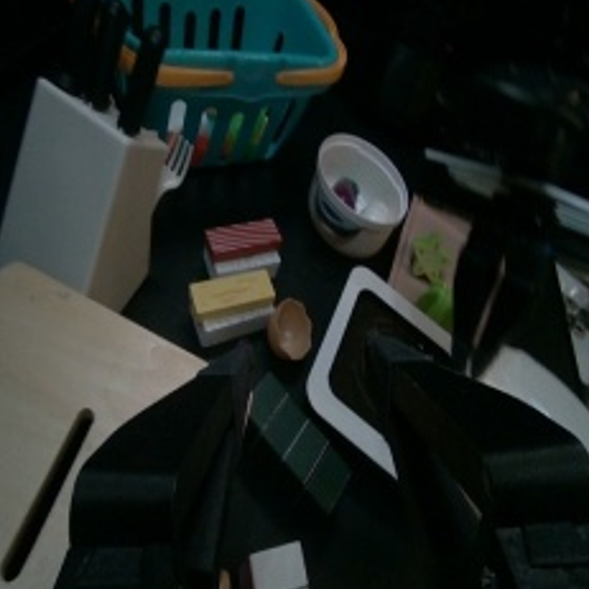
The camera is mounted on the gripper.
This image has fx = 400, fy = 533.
What's the distance to the spot at (47, 248) from the camera position, in centimetres?
Answer: That's 27 cm.
What's the depth of the spot at (36, 131) in this frame, in centimetres?
Answer: 26 cm.
Need depth of the spot at (202, 108) from the camera. Use centimetres.
Answer: Somewhere near 38 cm.
How far from the spot at (110, 161) is the spot at (44, 475), in centimetres?
Answer: roughly 15 cm
Let me check the distance from the spot at (276, 317) to the spot at (36, 131). Use centimetres.
Answer: About 21 cm, straight-line.
depth from camera for the spot at (44, 475)
Use centimetres.
Answer: Maybe 17 cm.
Please tell me the depth of the spot at (110, 161) as seen from the camera. Use centimetres.
Answer: About 25 cm.
Let me know the depth of the spot at (276, 317). Use centimetres.
Answer: 36 cm from the camera.
